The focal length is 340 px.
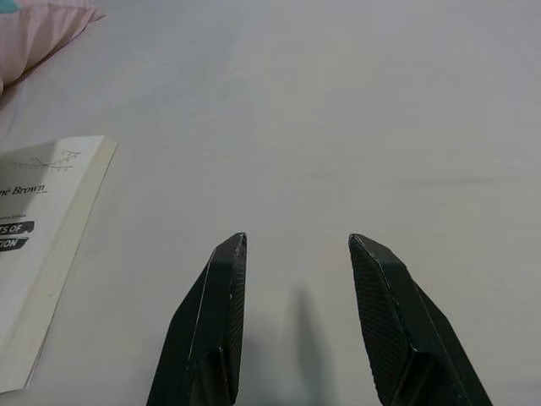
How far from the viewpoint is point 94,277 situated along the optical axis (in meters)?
0.22

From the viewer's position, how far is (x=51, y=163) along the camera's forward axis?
0.975 feet

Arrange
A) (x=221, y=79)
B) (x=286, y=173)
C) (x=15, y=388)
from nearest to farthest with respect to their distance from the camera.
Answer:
(x=15, y=388), (x=286, y=173), (x=221, y=79)

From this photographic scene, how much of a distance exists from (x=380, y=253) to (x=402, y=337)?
2.6 centimetres

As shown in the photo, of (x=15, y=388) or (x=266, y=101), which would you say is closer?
(x=15, y=388)

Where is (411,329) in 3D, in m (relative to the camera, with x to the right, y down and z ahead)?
(0.028, 0.026, 0.069)

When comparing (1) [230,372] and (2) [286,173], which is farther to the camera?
(2) [286,173]

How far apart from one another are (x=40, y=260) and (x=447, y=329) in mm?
243

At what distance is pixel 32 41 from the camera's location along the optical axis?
0.48m

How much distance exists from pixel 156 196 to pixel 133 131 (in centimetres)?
10.1

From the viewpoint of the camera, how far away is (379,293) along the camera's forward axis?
3.17 inches

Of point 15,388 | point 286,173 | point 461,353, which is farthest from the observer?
point 286,173

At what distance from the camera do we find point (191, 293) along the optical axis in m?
0.08

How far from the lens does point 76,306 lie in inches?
8.28

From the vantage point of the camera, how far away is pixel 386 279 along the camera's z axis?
8.0 cm

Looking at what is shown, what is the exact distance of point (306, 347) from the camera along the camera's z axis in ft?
0.57

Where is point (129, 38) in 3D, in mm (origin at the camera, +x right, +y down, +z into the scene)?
(-199, -229, 482)

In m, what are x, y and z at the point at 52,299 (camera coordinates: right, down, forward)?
(-0.139, 0.063, 0.218)

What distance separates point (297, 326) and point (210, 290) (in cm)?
11.5

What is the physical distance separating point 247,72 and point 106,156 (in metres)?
0.17

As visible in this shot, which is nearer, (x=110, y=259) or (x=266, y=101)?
(x=110, y=259)

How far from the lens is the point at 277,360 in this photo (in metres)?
0.17

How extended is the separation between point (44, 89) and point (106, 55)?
91 mm
